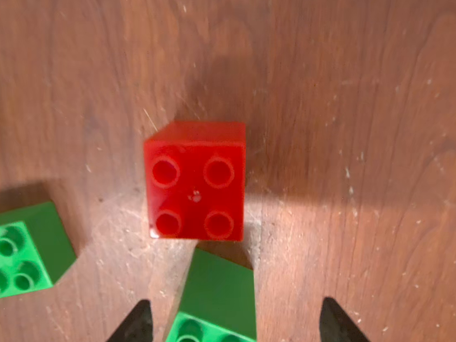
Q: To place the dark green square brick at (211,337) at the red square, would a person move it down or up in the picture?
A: up
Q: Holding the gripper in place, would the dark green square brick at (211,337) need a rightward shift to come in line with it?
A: Yes.
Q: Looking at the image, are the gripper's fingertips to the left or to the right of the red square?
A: right
